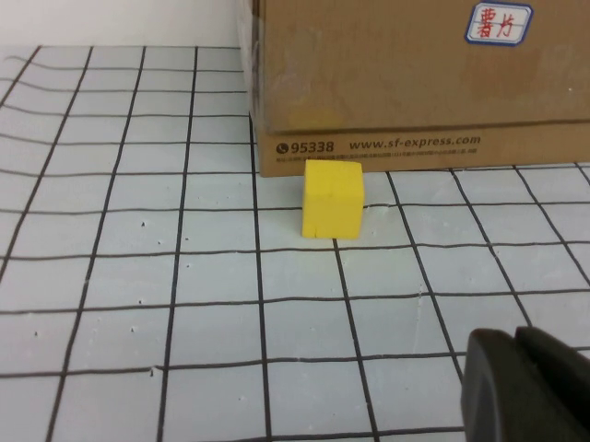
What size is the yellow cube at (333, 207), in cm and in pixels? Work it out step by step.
Actual size ~ 5.0 cm
Edge pixels: (332, 238), (335, 160)
Size in the image = sqrt((335 - 332)**2 + (238 - 160)**2) = 78 px
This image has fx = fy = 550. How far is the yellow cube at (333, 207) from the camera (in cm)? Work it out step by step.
Depth = focal length * actual size / size in the image = 550 * 5.0 / 78 = 35.3 cm
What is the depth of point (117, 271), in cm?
32.9
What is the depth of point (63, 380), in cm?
27.4
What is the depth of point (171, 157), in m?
0.416
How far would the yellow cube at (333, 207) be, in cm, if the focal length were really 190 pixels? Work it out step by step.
Depth = focal length * actual size / size in the image = 190 * 5.0 / 78 = 12.2 cm
